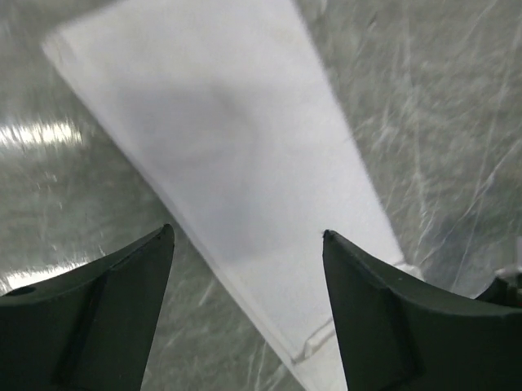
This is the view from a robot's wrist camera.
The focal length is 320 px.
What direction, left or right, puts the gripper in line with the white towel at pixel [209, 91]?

left

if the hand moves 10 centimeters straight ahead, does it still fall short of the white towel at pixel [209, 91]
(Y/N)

Y

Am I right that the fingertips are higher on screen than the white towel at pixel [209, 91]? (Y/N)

N

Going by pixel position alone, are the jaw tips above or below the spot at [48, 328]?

above

